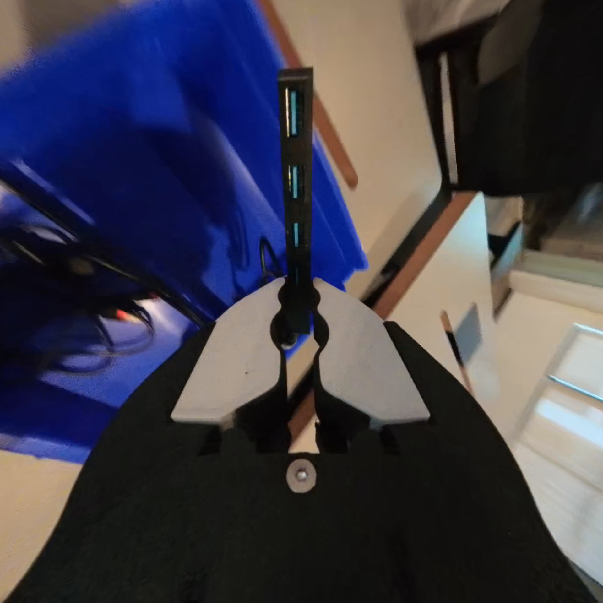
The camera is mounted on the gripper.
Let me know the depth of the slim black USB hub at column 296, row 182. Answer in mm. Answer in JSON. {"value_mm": 92}
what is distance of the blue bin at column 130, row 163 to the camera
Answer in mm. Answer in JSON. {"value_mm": 197}
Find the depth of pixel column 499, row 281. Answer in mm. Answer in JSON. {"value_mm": 3219}
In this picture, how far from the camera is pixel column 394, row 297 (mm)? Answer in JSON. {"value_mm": 393}
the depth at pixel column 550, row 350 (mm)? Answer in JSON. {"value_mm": 2892}
